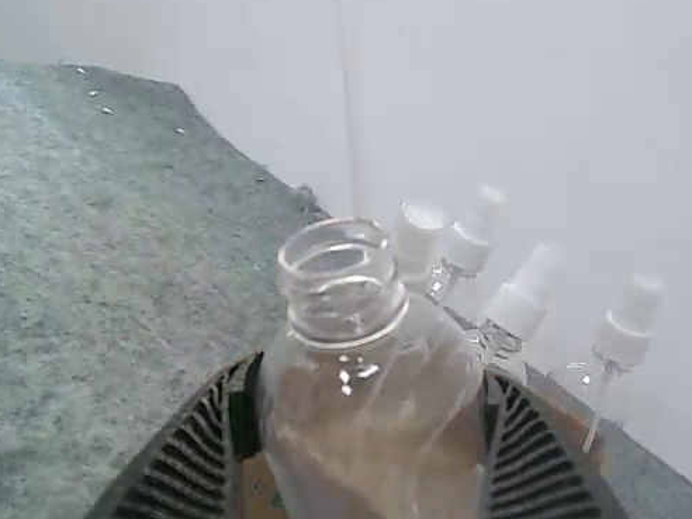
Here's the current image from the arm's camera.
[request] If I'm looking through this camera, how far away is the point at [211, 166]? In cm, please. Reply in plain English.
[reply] The point at [211, 166] is at a depth of 66.6 cm.
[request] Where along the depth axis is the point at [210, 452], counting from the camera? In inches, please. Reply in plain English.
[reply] Looking through the camera, the point at [210, 452] is about 4.1 in away.
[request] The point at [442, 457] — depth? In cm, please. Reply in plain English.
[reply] The estimated depth of the point at [442, 457] from the camera is 11.5 cm.
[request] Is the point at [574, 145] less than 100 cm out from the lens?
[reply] Yes.
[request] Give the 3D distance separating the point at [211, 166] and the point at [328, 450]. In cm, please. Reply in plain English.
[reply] Going straight from the point at [211, 166] to the point at [328, 450] covers 58.2 cm.
